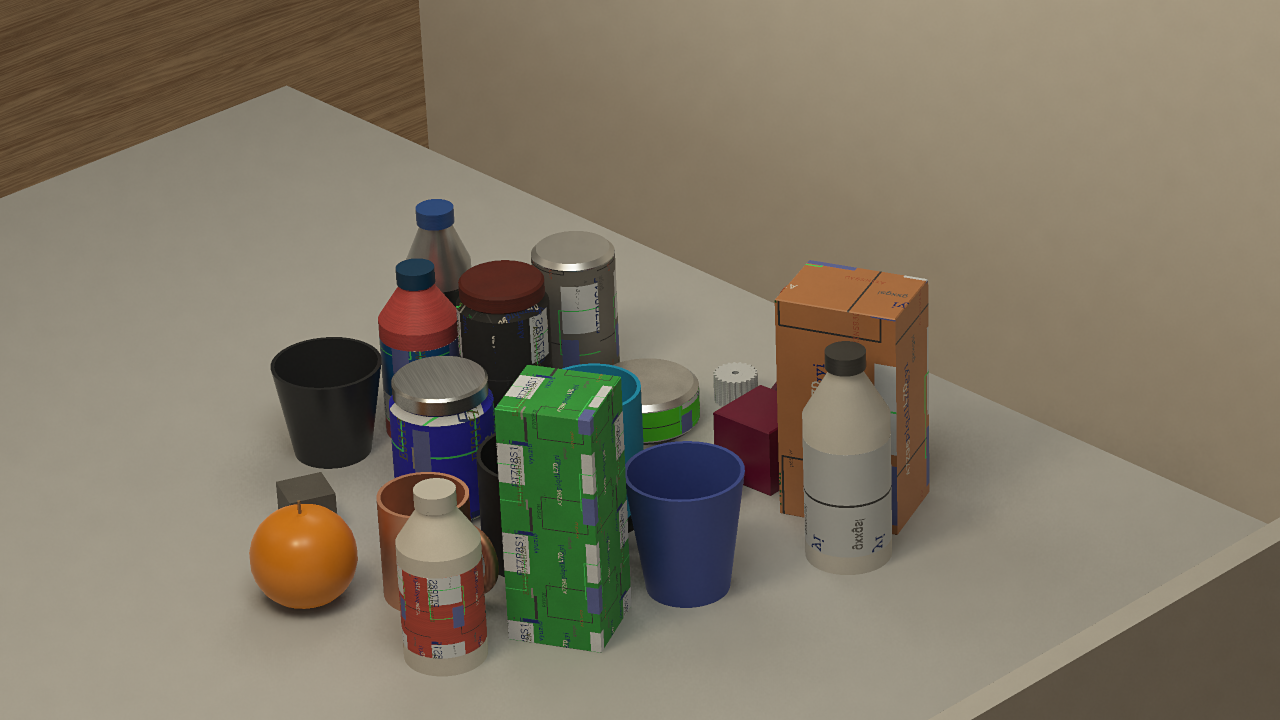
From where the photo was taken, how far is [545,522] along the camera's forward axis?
9.591 ft

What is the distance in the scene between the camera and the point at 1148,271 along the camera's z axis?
3337 mm

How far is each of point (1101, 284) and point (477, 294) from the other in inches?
21.73

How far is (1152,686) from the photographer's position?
2.81 meters

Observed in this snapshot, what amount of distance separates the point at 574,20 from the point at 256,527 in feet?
2.65

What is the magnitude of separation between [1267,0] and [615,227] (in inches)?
34.47

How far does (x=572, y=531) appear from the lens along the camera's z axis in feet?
9.58

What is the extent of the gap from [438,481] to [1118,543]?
0.52 meters

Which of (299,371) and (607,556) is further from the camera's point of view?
(299,371)

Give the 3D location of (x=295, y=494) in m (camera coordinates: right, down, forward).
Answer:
(-0.258, 0.101, 3.106)

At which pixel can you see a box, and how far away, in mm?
(563, 507), 2912 mm

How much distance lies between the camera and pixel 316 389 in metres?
3.16

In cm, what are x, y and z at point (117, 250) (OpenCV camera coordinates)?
(-44.8, -9.4, 356.0)

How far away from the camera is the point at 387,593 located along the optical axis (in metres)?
3.03

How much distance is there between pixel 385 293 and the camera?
11.384ft

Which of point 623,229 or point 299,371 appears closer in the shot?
point 299,371

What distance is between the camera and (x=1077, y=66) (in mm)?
3314

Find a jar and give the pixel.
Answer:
(441,419)

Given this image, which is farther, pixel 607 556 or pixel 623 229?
pixel 623 229
